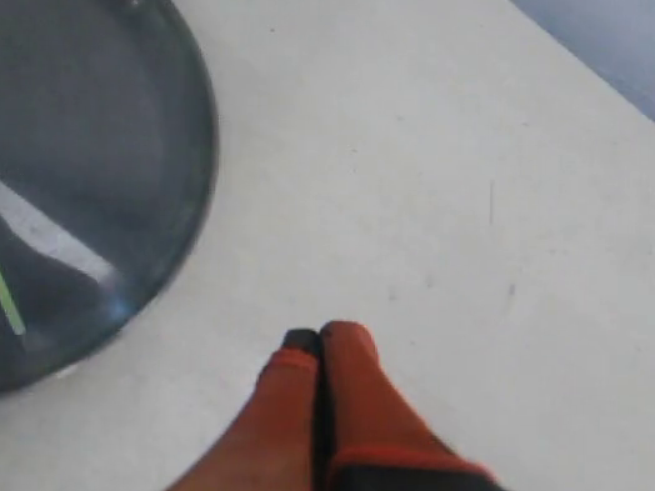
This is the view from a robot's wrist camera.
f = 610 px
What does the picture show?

A dark round plate-like object with a thin green item on it sits on a pale, marked surface, with orange and black gripper fingers at the bottom.

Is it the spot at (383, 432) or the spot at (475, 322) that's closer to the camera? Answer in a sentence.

Comparing the spot at (383, 432) with the spot at (475, 322), the nearer to the camera is the spot at (383, 432).

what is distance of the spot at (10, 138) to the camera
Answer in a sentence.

The range from the camera to the spot at (10, 138) is 29.7 centimeters.

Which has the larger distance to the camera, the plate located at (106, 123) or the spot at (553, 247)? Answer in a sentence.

Of the plate located at (106, 123) and the spot at (553, 247), the more remote from the camera is the spot at (553, 247).

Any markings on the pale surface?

Yes, it has small dark specks and short scuff-like lines.

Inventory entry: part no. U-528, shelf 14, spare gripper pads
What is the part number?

U-528

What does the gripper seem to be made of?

It seems to be made of plastic or a similar material.

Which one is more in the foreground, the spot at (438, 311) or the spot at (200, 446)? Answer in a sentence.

Between the spot at (438, 311) and the spot at (200, 446), the one closer to the camera is the spot at (200, 446).

